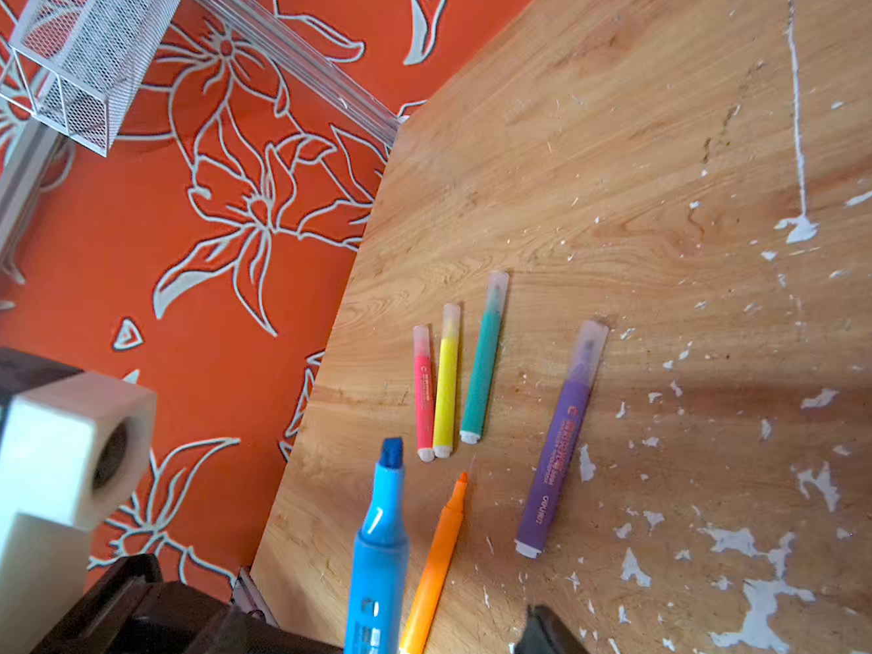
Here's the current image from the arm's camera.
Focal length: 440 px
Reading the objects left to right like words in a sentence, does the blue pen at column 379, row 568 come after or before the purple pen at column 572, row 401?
before
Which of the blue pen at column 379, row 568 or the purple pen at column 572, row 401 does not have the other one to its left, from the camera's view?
the blue pen
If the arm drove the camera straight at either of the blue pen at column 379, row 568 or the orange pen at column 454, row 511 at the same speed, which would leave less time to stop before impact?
the blue pen
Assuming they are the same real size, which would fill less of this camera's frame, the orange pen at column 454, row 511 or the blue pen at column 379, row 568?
the orange pen
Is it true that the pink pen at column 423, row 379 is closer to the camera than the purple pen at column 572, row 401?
no
